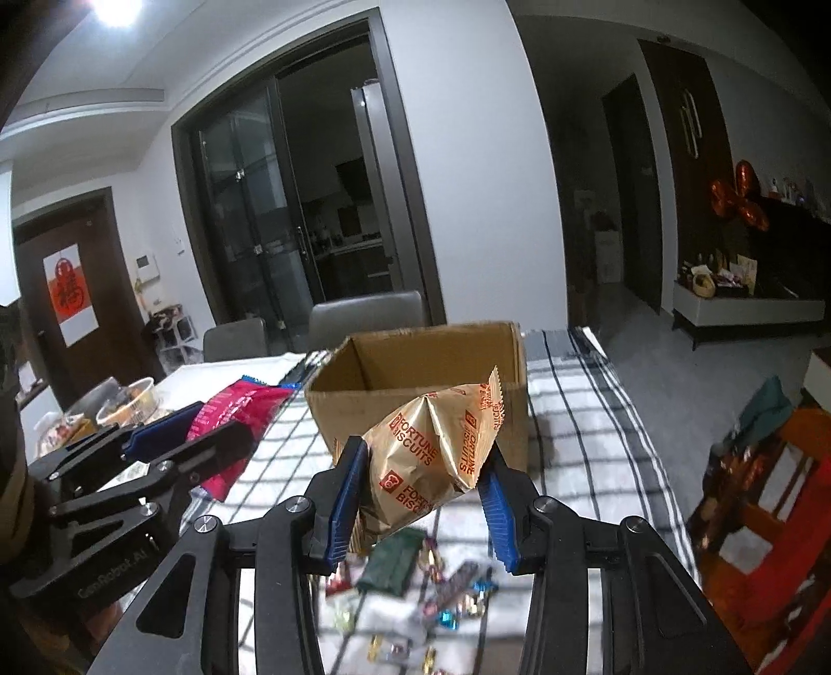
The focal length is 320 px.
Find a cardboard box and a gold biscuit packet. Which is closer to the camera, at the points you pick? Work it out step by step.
Cardboard box: at (373, 373), depth ≈ 47.3 cm
Gold biscuit packet: at (428, 448), depth ≈ 10.7 cm
Comparison: 10.7 < 47.3
Closer to the camera: gold biscuit packet
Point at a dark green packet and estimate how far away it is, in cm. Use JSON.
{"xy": [388, 570], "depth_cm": 26.7}
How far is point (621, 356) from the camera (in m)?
1.78
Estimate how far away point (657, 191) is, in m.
1.78
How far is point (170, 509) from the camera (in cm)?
7.2
